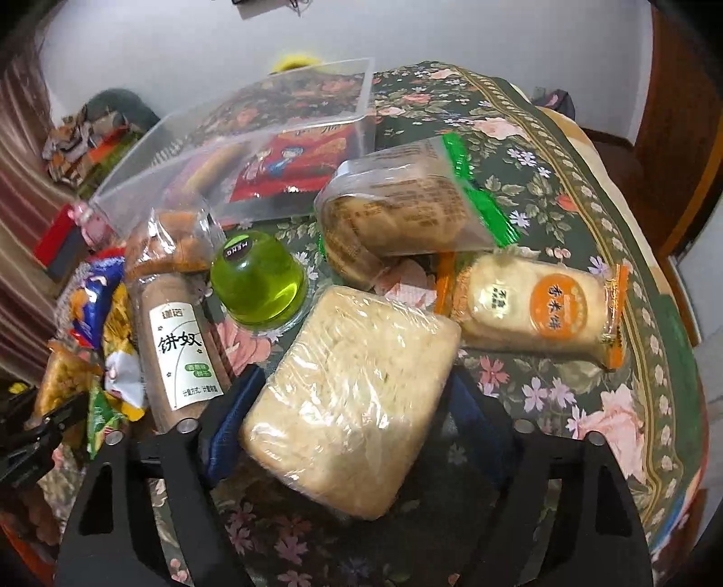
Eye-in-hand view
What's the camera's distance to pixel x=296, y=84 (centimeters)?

Looks like 20.9 centimeters.

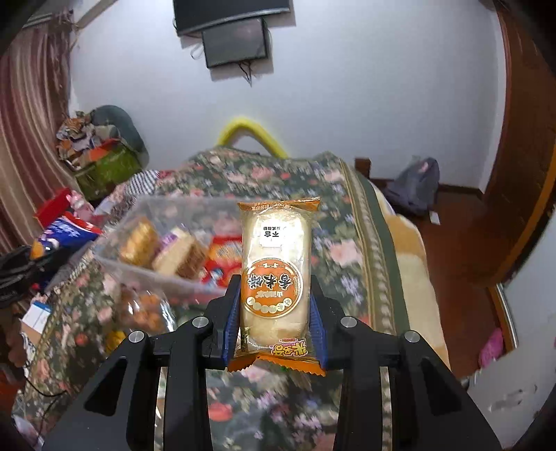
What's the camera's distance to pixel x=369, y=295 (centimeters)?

Looks like 25.1 centimeters.

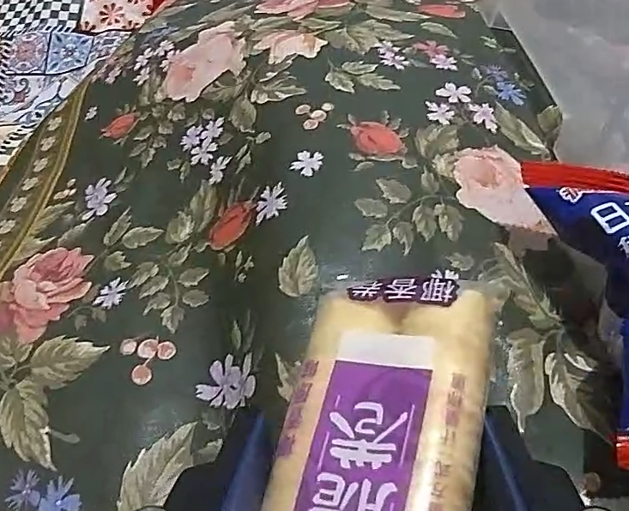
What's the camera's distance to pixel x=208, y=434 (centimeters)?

Looks like 14.5 centimeters.

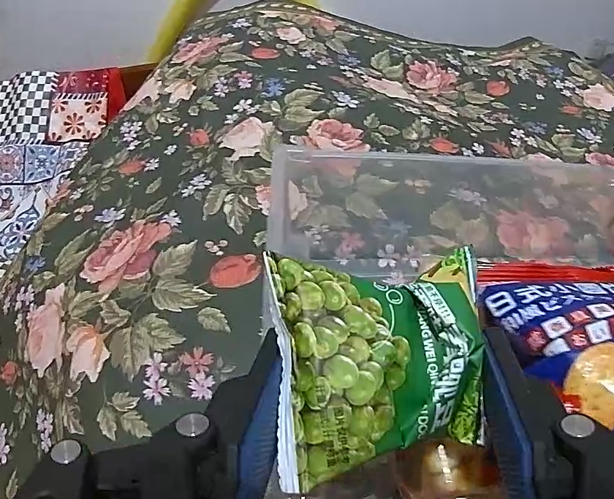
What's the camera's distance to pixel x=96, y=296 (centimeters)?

Looks like 23.8 centimeters.

